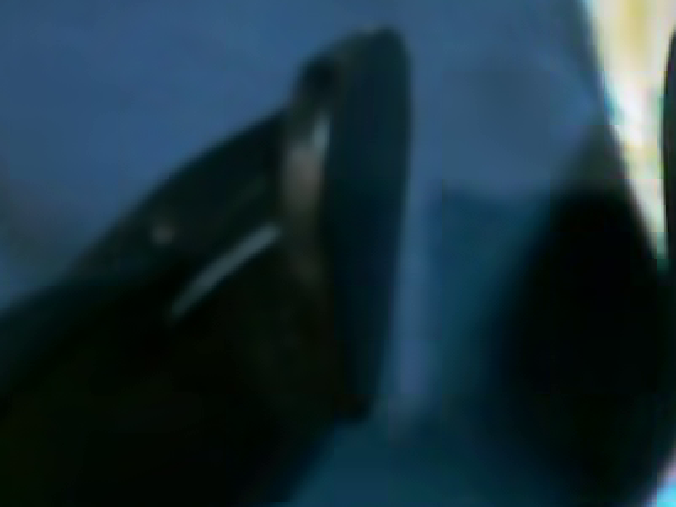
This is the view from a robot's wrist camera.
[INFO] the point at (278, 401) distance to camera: 3.9 inches
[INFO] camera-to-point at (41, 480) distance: 2.8 inches
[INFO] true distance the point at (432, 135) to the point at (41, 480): 3.7 inches
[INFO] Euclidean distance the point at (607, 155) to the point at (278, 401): 3.0 inches
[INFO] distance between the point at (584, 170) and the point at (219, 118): 2.3 inches
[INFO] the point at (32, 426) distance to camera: 2.7 inches
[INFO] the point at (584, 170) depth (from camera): 5.8 inches
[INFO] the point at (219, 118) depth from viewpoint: 6.0 inches
